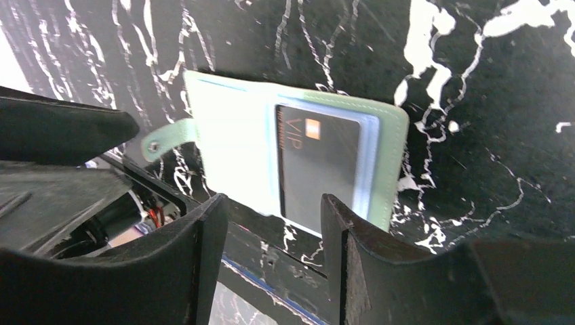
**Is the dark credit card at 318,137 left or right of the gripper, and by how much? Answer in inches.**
Best guess: 1.0in to the right.

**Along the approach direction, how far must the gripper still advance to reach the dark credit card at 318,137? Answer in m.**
Around 0.034m forward.

